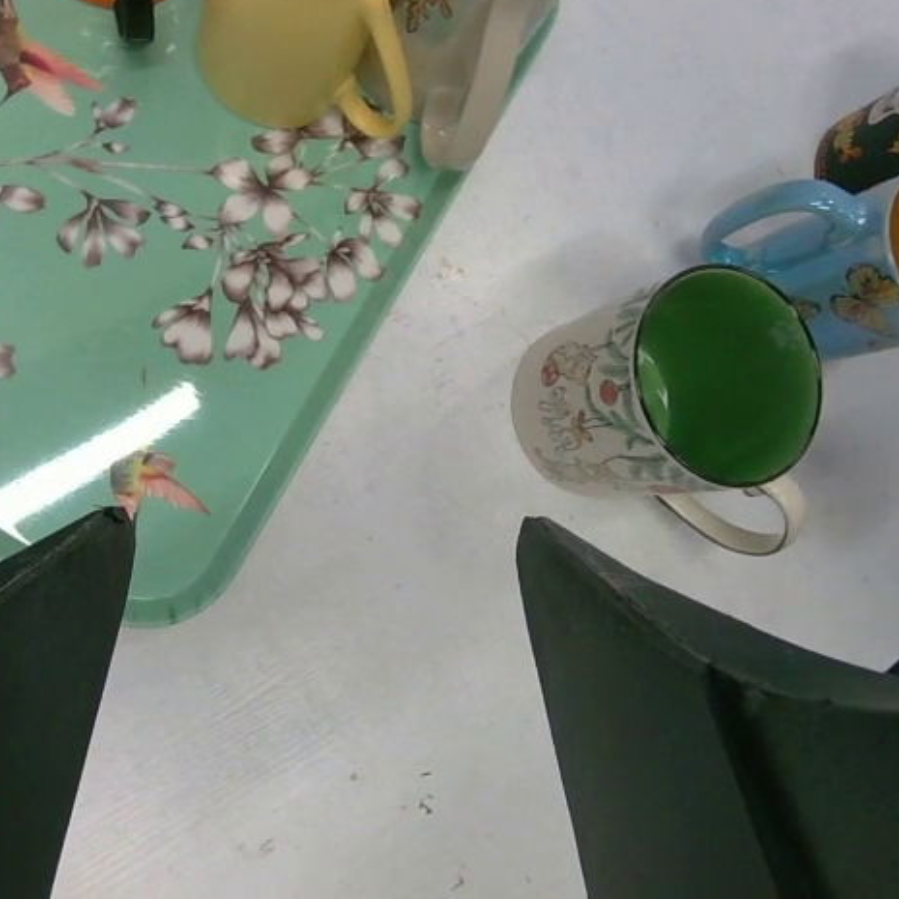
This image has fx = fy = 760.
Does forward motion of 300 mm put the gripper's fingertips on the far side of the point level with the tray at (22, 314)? Yes.
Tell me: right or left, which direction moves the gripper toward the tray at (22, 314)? Left.
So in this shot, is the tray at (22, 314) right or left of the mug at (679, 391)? Left.
